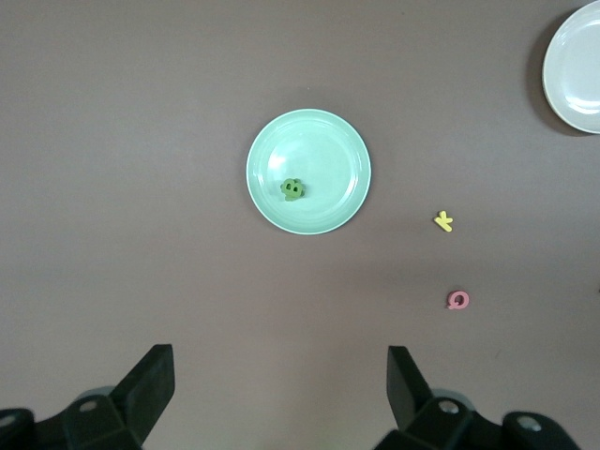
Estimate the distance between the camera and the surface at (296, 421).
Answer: 67.2 cm
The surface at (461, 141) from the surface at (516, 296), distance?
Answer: 28.9 cm
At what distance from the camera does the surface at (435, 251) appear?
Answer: 62.4 cm
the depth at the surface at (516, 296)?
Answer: 63.3 cm
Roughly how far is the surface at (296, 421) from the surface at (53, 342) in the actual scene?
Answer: 46.7 cm
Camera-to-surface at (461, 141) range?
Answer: 59.7 cm
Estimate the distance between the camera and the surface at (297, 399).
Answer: 66.6 cm
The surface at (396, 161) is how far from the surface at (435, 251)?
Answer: 16.9 cm
